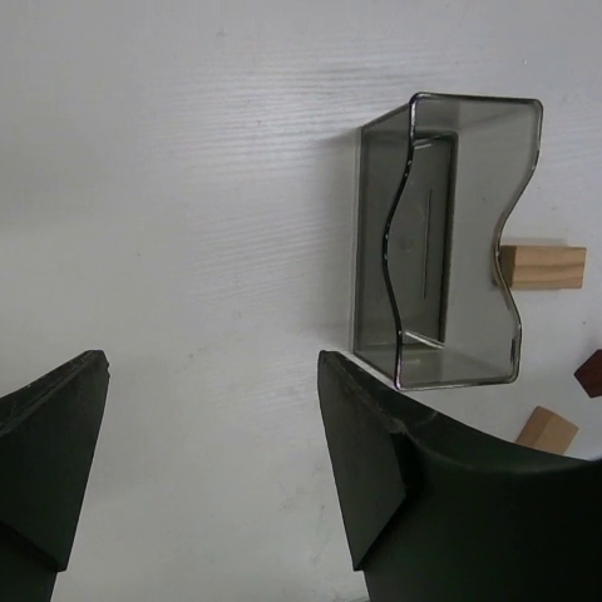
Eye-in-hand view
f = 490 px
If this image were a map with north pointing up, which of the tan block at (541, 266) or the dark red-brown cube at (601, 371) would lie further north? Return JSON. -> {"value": "the tan block"}
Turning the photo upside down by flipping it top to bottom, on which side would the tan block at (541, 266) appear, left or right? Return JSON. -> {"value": "right"}
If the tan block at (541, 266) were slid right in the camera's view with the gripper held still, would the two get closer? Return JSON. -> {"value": "no"}
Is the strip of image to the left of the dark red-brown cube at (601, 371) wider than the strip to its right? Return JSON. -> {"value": "yes"}
